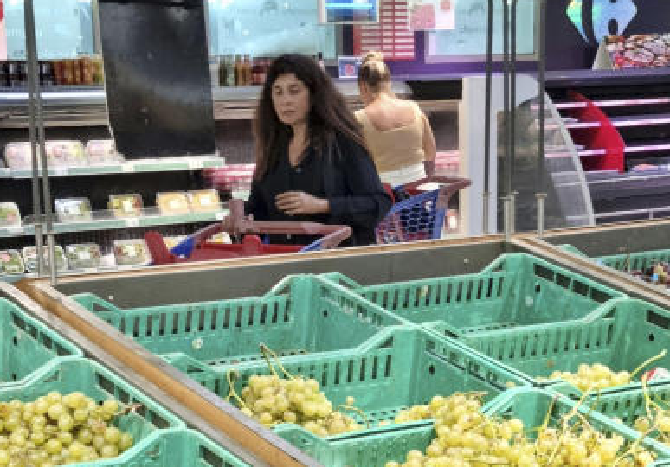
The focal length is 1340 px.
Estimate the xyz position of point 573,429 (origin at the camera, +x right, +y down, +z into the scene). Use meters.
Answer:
(0.52, 0.42, 2.84)

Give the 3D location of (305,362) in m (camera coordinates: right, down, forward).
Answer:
(-0.07, 0.32, 3.27)

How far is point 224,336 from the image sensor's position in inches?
144

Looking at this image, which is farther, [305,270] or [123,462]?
[305,270]

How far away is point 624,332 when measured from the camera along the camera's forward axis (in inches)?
143

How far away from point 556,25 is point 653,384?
15.5 meters

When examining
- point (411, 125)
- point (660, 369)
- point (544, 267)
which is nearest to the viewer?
point (660, 369)

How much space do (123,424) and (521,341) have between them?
1.16 metres

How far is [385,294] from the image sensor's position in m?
3.81

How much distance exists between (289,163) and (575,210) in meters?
3.43

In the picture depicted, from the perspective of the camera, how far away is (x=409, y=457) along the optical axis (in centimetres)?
263

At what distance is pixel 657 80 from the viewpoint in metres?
12.0

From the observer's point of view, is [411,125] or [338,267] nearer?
[338,267]

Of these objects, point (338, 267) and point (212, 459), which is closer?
point (212, 459)

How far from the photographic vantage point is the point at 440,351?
10.9 ft

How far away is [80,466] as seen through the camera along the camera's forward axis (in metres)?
2.58

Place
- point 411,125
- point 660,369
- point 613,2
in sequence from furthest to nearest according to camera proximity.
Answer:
point 613,2 > point 411,125 > point 660,369

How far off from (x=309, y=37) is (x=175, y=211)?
651cm

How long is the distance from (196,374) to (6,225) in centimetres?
460

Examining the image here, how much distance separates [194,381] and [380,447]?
1.48 ft

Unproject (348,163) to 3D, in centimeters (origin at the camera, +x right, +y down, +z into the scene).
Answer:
(6, -27, 528)

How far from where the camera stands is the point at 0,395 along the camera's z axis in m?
3.06

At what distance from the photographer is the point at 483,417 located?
278 cm
